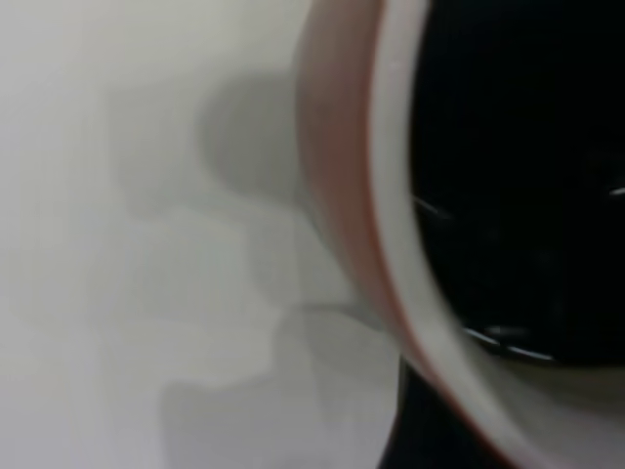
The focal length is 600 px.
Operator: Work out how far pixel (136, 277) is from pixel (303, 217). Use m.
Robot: about 0.045 m
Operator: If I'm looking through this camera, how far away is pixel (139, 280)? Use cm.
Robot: about 15.0 cm
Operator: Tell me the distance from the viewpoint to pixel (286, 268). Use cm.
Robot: about 14.8 cm
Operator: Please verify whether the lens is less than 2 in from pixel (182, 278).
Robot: no
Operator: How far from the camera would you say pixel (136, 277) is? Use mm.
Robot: about 152 mm
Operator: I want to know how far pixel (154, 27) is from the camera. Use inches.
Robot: about 5.4 in
